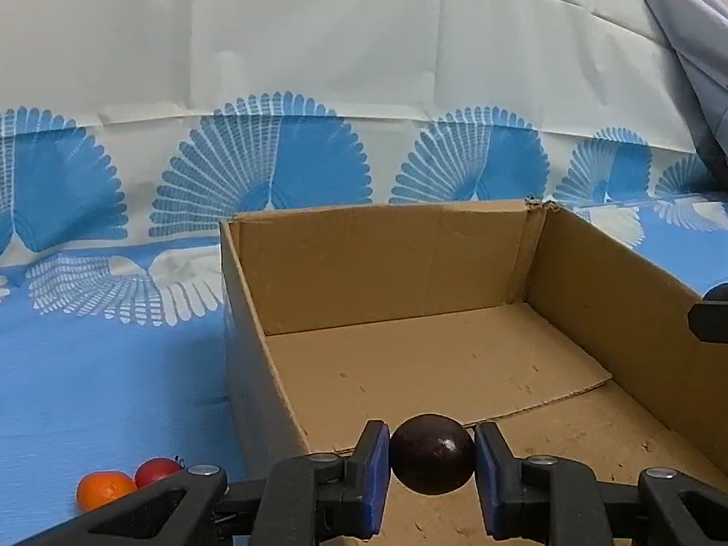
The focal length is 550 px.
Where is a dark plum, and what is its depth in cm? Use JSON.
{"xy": [432, 453], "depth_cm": 13.5}
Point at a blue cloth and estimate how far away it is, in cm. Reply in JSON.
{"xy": [48, 400], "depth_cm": 33.6}
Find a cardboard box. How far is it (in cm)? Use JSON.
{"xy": [605, 282], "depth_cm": 43.3}
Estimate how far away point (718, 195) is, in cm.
105.2
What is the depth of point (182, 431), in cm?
35.1
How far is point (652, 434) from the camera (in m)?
0.370
